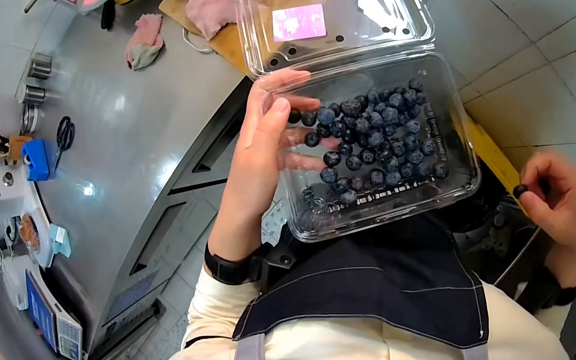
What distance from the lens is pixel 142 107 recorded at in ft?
1.835

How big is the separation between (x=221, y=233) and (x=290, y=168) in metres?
0.092

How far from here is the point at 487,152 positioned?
47.5 centimetres

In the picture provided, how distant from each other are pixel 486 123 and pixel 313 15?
714 mm

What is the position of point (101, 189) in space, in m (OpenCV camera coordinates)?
(-0.512, 0.024, 0.616)

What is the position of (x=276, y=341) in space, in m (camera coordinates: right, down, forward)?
(-0.012, 0.115, 0.171)

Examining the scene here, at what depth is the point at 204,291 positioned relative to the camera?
0.963 ft

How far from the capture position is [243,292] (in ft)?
0.984

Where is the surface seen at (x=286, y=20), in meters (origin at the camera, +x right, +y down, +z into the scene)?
(-0.006, -0.152, 0.231)

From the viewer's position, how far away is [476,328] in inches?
5.69

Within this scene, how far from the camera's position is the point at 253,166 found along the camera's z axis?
210mm

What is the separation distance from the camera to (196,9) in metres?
0.458

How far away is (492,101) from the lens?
54.4cm

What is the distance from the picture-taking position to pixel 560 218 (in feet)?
0.501

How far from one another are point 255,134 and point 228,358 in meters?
0.180
